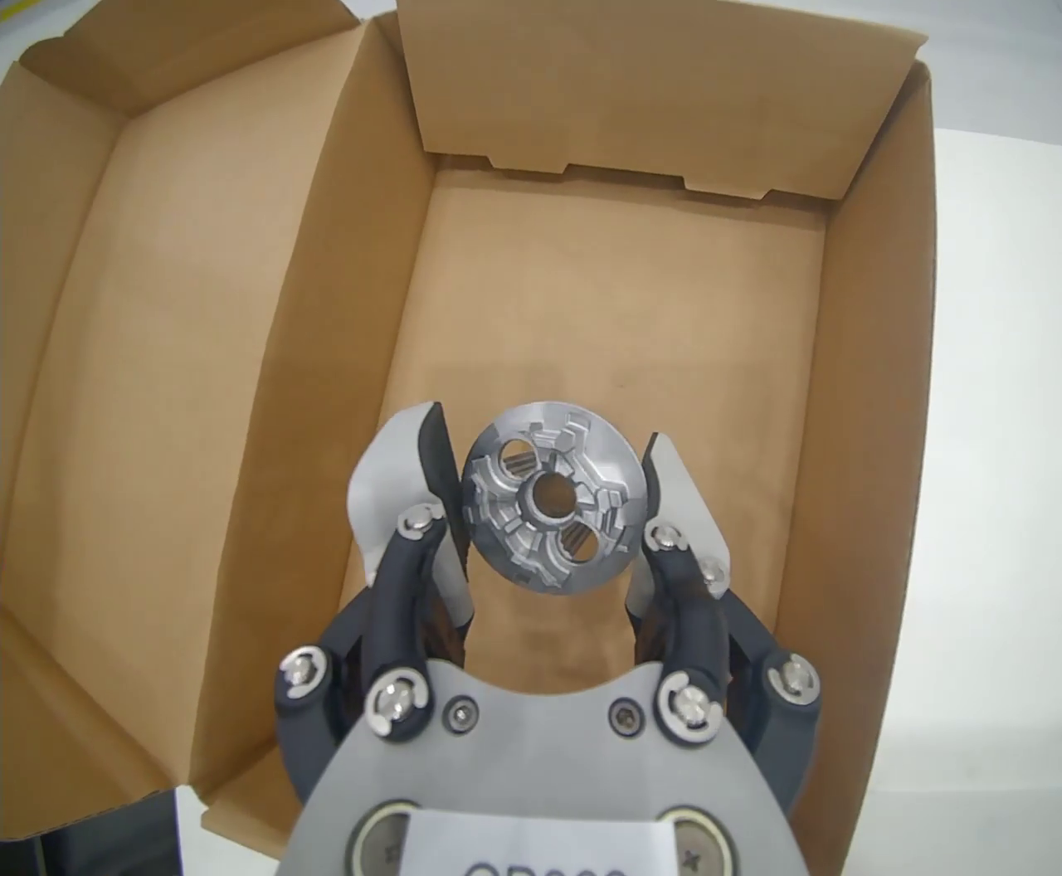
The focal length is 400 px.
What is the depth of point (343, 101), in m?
0.149
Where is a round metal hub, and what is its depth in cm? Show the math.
Position in the image: (548, 519)
Edge pixels: (555, 402), (555, 594)
Size in the image = 594 - 402 = 192 px
True size: about 5.6 cm
Distance from the camera = focal length * true size / size in the image = 400 * 5.6 / 192 = 11.7 cm
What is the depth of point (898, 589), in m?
0.123
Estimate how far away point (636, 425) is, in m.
0.190
